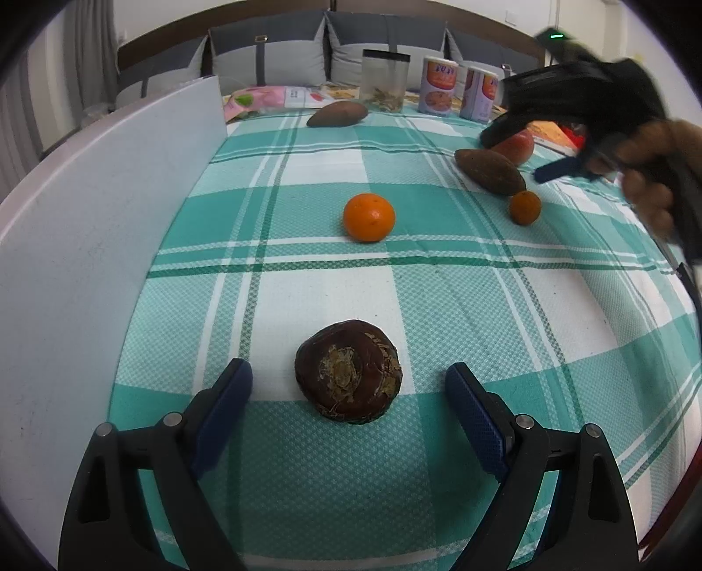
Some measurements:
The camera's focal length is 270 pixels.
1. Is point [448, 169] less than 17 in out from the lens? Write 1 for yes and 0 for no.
1
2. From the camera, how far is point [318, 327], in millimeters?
132
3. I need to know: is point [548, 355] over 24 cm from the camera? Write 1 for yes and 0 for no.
0
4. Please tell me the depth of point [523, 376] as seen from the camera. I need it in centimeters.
11.3
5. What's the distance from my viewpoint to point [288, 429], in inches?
3.9
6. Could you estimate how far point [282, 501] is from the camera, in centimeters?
8.0
